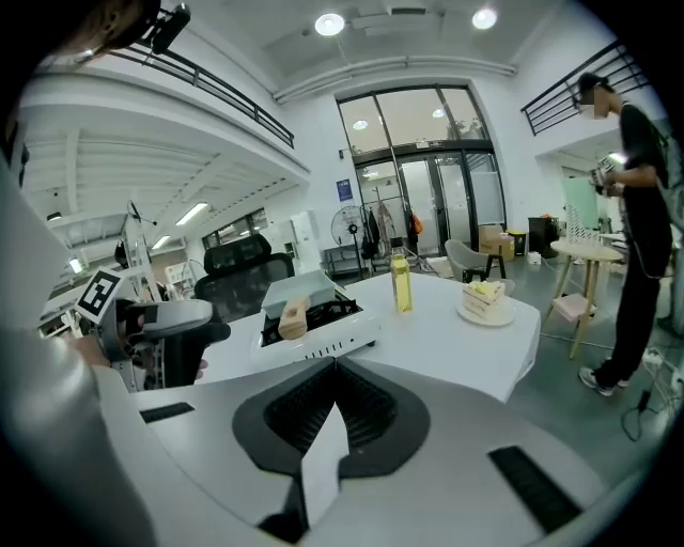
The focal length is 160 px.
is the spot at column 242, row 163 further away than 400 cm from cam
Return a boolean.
False
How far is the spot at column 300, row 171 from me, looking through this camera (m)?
~2.985 m.
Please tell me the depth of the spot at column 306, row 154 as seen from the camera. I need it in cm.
~320.3 cm.
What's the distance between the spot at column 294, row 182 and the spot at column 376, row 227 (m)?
~2.053 m.
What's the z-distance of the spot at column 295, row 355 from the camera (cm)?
~26.4 cm.
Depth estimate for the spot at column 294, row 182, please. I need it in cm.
~319.1 cm.
